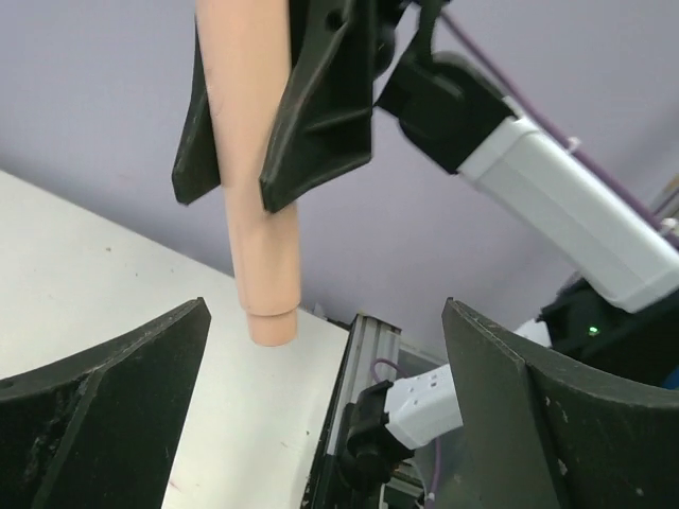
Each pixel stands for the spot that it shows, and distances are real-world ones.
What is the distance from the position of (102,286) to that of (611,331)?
65.2 centimetres

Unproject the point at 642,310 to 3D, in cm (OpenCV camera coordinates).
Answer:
(22.5, 3.8, 30.8)

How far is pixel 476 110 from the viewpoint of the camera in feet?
0.879

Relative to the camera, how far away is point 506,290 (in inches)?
28.21

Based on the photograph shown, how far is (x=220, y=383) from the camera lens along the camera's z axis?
0.584 metres

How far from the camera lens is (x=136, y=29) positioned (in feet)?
1.936

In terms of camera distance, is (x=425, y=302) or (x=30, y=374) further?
(x=425, y=302)

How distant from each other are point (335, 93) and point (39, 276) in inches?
23.79

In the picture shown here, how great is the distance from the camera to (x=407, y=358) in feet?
2.529

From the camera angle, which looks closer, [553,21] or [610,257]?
[610,257]

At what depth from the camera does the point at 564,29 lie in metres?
0.502

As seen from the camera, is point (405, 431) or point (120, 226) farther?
point (120, 226)

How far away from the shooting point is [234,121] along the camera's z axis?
0.165 m

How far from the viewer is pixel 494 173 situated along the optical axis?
11.45 inches

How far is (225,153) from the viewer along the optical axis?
172 mm

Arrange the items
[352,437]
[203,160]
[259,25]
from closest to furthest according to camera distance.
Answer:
[259,25] → [203,160] → [352,437]

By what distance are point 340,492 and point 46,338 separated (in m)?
0.427

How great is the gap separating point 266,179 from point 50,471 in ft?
0.355

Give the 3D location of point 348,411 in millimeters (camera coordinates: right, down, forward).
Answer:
(9, 225, 611)

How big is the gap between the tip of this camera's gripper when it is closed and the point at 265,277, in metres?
0.054

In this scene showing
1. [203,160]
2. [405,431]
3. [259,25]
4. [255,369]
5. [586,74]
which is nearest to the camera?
[259,25]

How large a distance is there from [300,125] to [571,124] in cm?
52.8

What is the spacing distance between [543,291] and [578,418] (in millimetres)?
710

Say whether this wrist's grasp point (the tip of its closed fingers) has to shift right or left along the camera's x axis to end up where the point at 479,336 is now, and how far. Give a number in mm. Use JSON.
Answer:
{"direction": "right", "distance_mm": 43}

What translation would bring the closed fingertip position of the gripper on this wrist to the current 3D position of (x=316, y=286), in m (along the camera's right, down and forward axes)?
(-0.042, 0.033, 0.637)

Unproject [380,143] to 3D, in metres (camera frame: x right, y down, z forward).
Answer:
(0.057, -0.172, 0.618)

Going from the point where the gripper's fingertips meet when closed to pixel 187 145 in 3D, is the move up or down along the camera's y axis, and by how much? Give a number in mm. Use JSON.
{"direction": "up", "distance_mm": 64}
